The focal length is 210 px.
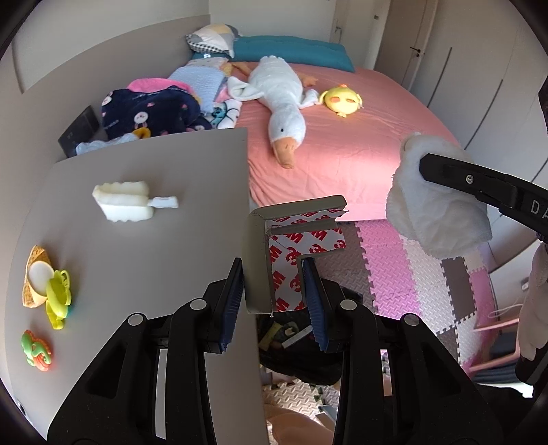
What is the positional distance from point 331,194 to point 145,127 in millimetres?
772

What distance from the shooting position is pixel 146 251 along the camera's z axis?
0.205m

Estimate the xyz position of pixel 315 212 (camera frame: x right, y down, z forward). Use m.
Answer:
(0.022, -0.003, 0.115)

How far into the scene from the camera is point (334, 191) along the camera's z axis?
0.903 metres

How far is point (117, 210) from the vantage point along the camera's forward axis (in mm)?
204

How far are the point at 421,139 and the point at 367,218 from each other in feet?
3.526

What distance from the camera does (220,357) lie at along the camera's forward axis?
0.510 ft

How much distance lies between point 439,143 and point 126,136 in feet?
1.760

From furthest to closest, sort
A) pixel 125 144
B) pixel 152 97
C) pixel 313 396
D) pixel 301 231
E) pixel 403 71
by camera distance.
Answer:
pixel 403 71 → pixel 313 396 → pixel 152 97 → pixel 125 144 → pixel 301 231

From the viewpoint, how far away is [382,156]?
817 millimetres

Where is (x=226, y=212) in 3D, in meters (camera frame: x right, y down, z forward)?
(-0.057, -0.006, 0.242)

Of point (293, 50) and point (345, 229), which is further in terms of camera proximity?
point (293, 50)

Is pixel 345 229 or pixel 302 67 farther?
pixel 302 67

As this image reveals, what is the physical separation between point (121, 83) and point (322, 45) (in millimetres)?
1725

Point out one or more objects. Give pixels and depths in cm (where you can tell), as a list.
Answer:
- dark trash bag (295,356): 72.0 cm
- tabletop (144,260): 19.8 cm
- foam corner guard (274,246)

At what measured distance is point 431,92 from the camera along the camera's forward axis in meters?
1.623

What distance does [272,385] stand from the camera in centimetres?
66.4

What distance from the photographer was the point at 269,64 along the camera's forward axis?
0.904 meters
